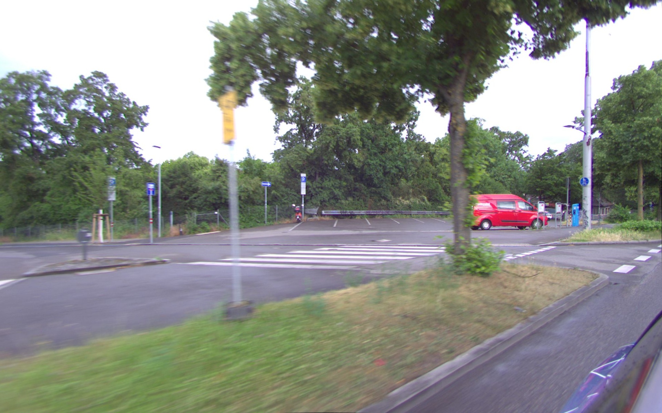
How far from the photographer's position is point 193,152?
76.0m

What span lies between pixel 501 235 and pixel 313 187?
15.9 metres

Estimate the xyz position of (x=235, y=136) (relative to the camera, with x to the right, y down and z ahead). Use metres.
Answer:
(-1.15, -0.80, 4.32)

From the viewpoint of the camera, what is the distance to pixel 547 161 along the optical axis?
59.5 metres

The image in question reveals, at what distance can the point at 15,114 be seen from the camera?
32.5 m

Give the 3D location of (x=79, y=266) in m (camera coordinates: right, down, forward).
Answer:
(-6.36, 1.59, 8.80)

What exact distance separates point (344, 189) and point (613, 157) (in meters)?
19.4

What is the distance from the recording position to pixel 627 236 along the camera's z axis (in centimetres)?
1545

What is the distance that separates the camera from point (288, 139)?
98.8 feet

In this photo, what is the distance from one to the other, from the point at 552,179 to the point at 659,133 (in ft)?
147

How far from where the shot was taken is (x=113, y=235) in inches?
1003

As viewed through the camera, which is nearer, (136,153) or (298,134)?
(298,134)

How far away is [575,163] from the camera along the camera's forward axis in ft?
208

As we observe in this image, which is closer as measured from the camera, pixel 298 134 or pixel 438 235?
pixel 438 235

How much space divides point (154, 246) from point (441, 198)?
105 feet

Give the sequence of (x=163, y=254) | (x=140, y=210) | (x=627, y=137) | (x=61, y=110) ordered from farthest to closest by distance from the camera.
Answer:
(x=61, y=110) > (x=140, y=210) > (x=627, y=137) > (x=163, y=254)

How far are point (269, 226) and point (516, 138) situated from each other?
6147 cm

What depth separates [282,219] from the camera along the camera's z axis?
26.1 metres

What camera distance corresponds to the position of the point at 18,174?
32134 mm

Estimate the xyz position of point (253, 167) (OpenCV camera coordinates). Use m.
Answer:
(-6.66, -3.06, 31.18)

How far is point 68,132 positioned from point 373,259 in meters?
40.8

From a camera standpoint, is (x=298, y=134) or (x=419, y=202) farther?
(x=419, y=202)

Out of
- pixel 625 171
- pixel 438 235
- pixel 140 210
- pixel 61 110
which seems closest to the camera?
pixel 438 235
